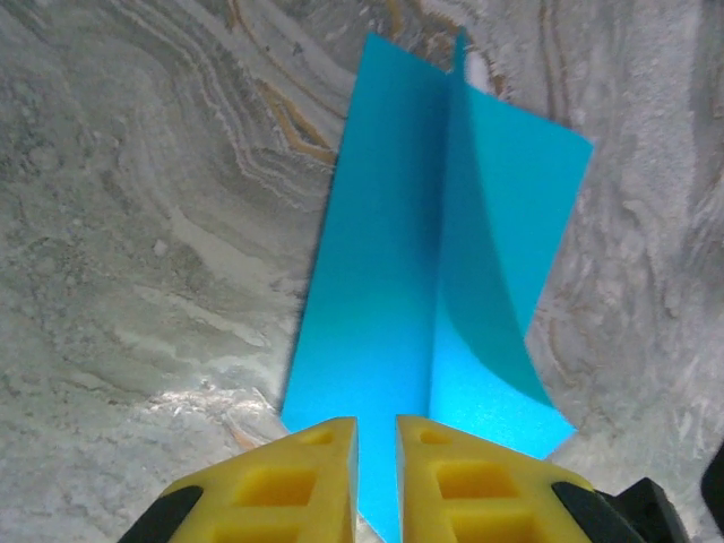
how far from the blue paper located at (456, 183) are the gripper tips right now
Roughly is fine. 7 centimeters
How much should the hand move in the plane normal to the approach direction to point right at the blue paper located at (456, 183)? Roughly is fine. right 2 centimeters, then up 4 centimeters
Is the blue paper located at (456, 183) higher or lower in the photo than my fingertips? higher
